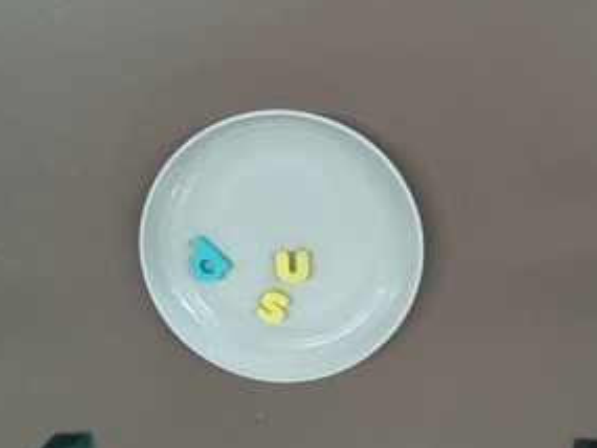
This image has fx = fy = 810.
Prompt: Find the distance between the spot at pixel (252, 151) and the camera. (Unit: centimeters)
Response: That's 57.6 centimeters.

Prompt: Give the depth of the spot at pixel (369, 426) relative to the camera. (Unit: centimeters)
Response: I'd say 63.1 centimeters.

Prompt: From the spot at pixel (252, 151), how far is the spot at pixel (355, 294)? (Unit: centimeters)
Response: ~12.7 centimeters

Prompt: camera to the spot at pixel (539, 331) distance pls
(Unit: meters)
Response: 0.594 meters.

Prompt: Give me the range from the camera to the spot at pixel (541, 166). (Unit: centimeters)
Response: It's about 56.1 centimeters away.

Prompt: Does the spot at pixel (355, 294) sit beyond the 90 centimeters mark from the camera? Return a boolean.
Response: false

